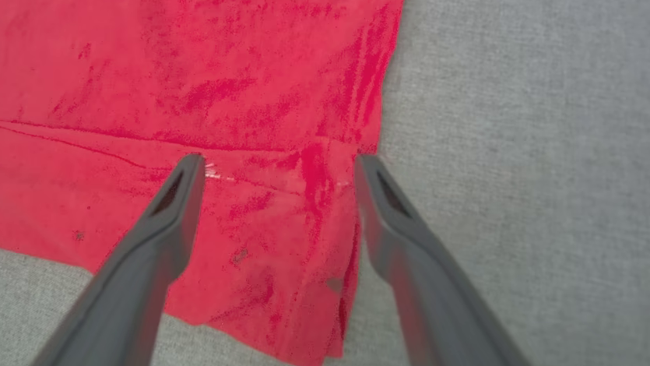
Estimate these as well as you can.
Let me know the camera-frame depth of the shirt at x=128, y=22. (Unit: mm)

194

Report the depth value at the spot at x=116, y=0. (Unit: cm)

20.0

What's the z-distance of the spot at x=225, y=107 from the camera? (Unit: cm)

18.2

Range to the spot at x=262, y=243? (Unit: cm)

15.8

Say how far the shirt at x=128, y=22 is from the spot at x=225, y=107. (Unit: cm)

8.1

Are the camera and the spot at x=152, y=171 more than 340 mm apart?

nope

